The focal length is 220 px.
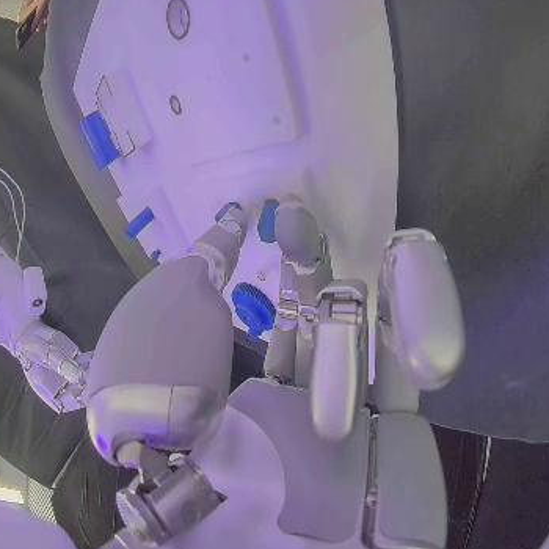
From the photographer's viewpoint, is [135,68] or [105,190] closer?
[135,68]

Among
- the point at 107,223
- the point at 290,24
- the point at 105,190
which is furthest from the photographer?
the point at 107,223

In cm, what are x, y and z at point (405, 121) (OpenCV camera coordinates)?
(6.6, -5.9, 8.3)

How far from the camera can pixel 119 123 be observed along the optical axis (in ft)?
0.497

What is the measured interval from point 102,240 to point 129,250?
2.148 feet

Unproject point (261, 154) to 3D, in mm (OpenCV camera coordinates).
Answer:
(-8, -62, 127)

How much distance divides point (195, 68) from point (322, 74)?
0.079 metres

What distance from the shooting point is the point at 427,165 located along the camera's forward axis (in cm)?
8.9

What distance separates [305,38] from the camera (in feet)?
0.246

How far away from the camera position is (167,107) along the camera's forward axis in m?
0.132

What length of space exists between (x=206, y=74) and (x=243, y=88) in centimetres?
2.9

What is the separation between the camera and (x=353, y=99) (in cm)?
8.4

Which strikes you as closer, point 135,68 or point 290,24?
point 290,24

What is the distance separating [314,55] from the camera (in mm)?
79

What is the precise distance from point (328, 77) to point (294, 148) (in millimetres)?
39

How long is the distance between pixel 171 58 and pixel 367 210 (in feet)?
0.501

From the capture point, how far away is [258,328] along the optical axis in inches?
9.61

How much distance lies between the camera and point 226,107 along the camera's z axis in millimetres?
109

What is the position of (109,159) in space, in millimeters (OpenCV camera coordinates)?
(-211, -117, 202)

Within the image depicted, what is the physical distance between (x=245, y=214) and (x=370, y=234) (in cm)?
9.2

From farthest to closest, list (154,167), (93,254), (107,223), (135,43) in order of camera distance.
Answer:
1. (93,254)
2. (107,223)
3. (154,167)
4. (135,43)

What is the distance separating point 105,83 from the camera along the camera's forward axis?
12.5 cm

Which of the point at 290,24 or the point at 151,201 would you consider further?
the point at 151,201
